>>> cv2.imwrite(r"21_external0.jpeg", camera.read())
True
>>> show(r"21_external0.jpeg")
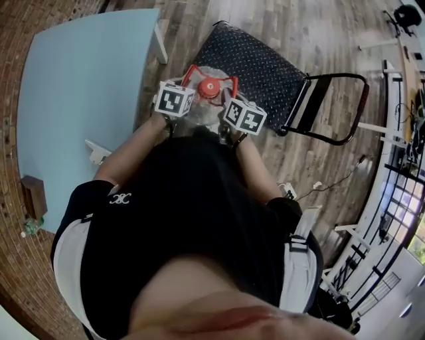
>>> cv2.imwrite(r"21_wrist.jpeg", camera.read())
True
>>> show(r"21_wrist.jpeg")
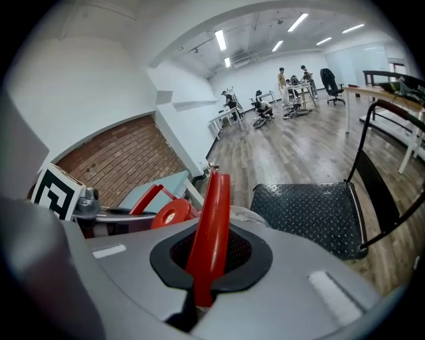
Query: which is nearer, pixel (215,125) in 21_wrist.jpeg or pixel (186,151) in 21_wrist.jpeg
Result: Pixel (186,151) in 21_wrist.jpeg.
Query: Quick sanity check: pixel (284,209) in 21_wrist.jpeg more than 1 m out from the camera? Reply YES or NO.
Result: NO.
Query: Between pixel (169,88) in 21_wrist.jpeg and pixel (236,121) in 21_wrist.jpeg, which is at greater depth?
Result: Pixel (236,121) in 21_wrist.jpeg.
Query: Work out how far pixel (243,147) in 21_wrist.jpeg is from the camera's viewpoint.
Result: 2.1 m.
